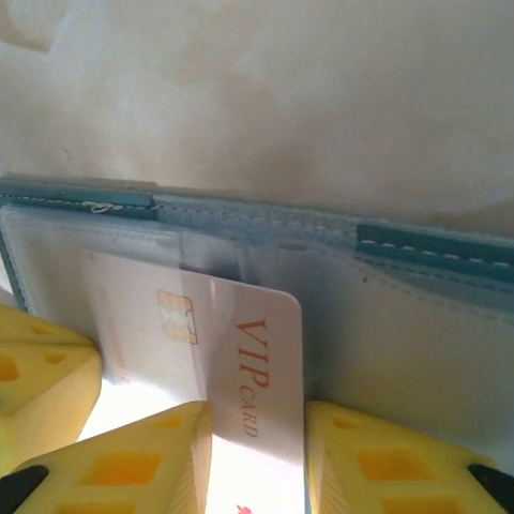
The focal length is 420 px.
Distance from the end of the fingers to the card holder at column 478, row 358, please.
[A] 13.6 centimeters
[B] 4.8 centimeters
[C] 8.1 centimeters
[B]
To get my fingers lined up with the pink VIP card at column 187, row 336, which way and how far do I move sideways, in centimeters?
left: 1.5 centimeters
